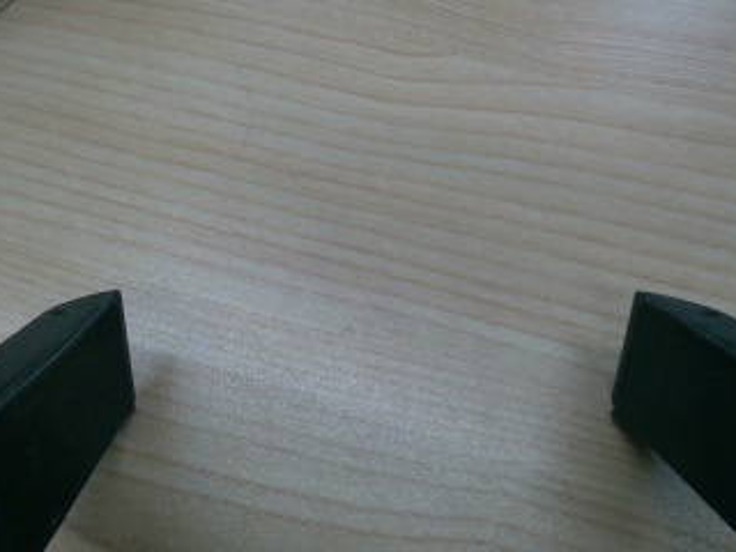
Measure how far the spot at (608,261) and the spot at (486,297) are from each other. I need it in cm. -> 3.0 cm
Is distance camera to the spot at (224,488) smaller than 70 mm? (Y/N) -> N
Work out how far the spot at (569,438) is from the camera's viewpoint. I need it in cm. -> 10.0 cm
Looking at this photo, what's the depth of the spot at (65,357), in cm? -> 6.2 cm
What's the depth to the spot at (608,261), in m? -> 0.118 m
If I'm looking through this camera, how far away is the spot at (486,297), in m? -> 0.112 m
